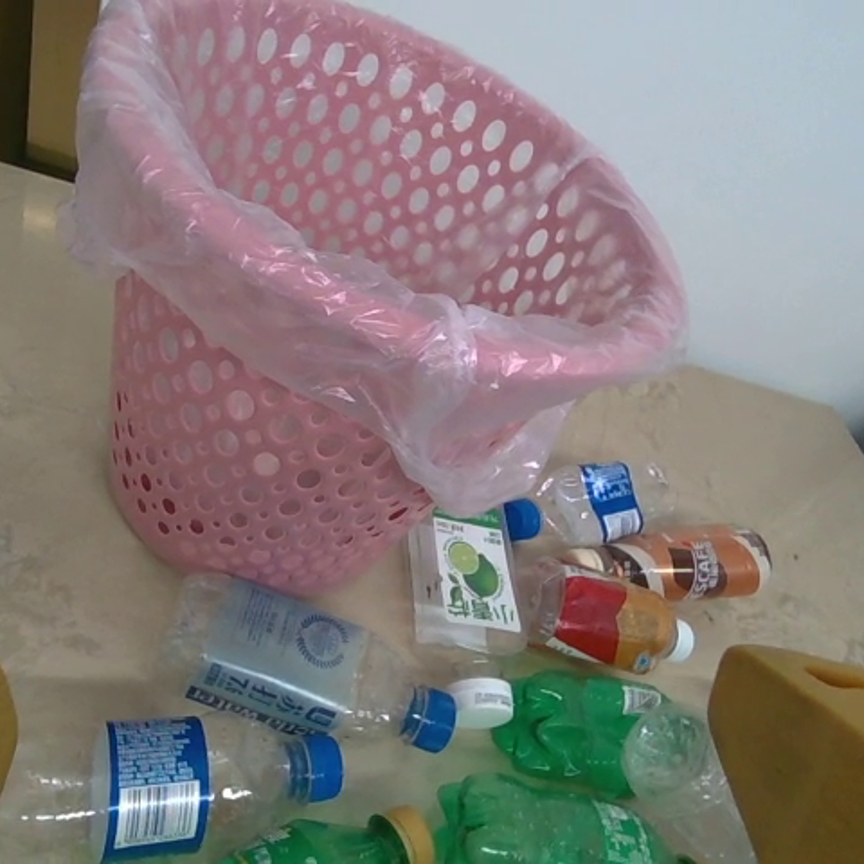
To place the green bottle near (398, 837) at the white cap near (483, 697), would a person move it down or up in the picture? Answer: Up.
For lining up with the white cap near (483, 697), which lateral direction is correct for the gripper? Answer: Right.
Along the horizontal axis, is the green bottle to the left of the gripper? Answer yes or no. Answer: No.
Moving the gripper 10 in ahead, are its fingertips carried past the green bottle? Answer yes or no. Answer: Yes.
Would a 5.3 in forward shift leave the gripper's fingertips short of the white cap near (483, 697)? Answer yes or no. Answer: Yes.
